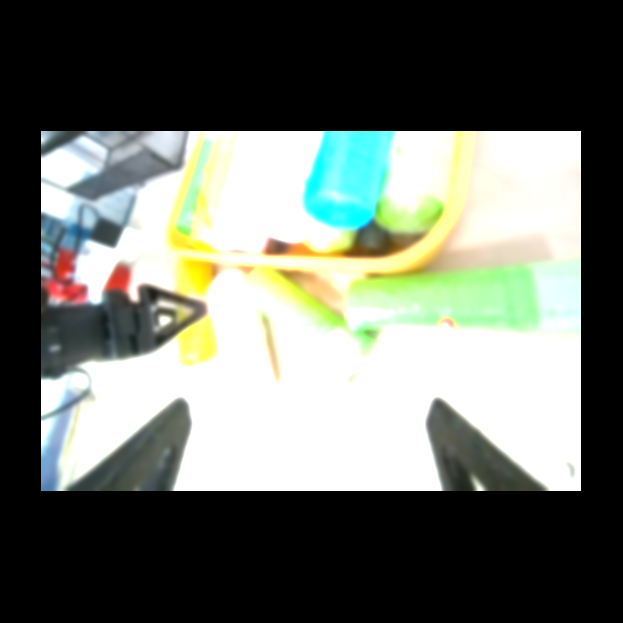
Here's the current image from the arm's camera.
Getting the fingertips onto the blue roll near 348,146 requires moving 2cm right, 9cm up and 10cm forward.
